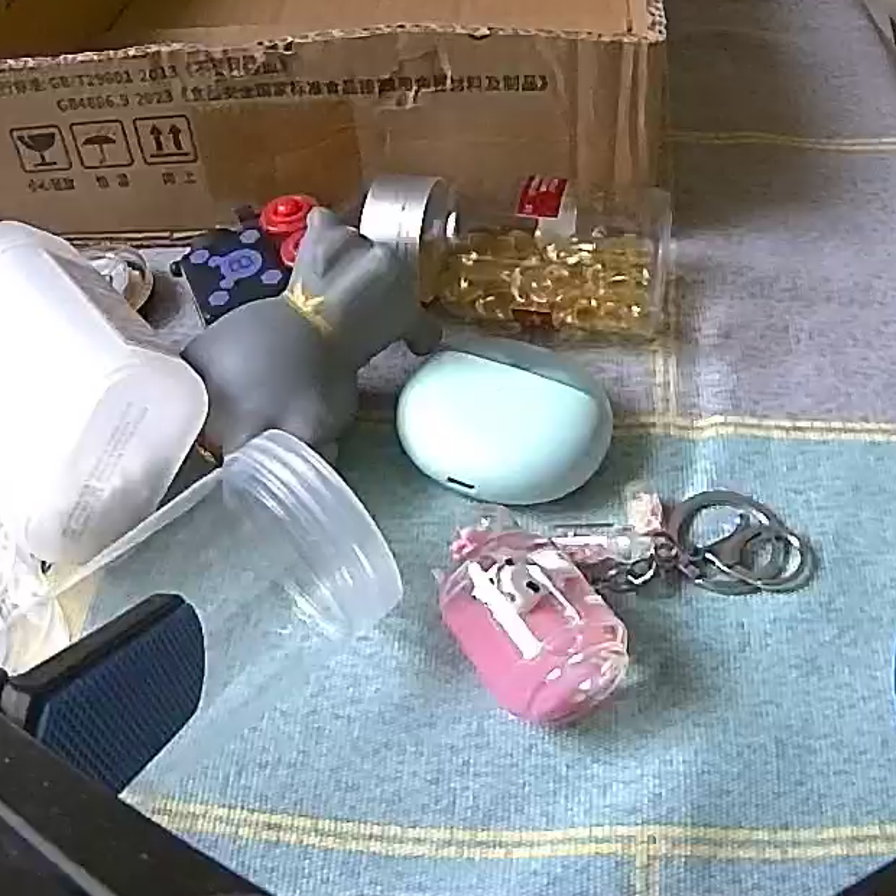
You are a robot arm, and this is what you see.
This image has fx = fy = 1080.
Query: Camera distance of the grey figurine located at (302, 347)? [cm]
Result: Somewhere near 27.8 centimeters.
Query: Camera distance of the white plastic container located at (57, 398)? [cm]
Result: Somewhere near 24.8 centimeters.
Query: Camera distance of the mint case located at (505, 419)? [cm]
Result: Somewhere near 28.6 centimeters.
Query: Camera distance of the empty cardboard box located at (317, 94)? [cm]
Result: Somewhere near 32.8 centimeters.
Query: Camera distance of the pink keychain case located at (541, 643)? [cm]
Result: Somewhere near 23.5 centimeters.
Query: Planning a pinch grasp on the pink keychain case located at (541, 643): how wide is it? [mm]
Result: 34 millimeters wide.
